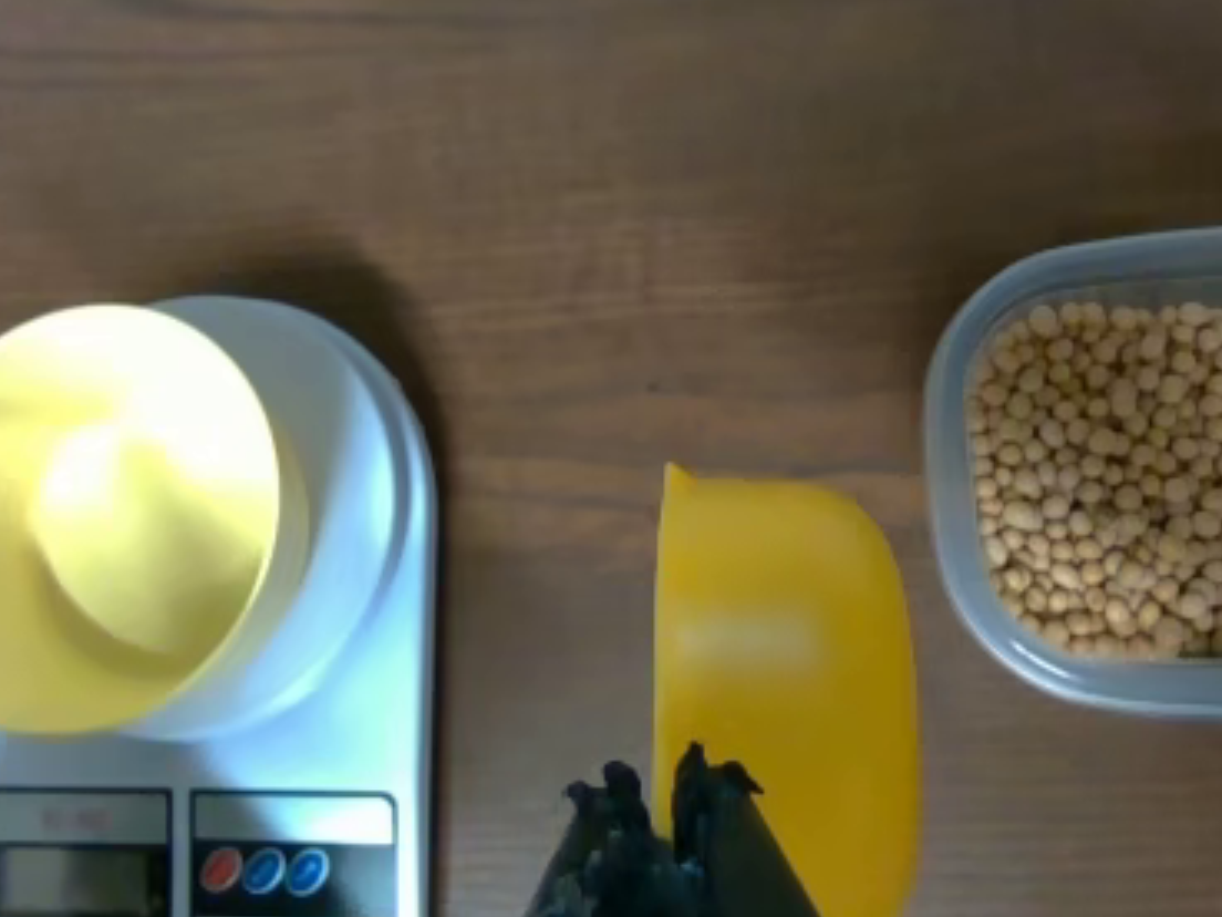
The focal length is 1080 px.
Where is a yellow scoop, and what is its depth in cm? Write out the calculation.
Position in the image: (782, 639)
Endpoints: (655, 711), (914, 711)
Apparent span = 914 − 655 = 259 px
Actual span ≈ 2.8 cm
Distance = focal length × actual span ÷ apparent span = 1080 × 2.8 ÷ 259 = 11.7 cm
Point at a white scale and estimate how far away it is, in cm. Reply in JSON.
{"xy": [190, 868], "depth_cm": 33.1}
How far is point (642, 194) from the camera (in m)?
0.377
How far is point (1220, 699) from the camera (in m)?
0.251
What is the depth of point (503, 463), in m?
0.363
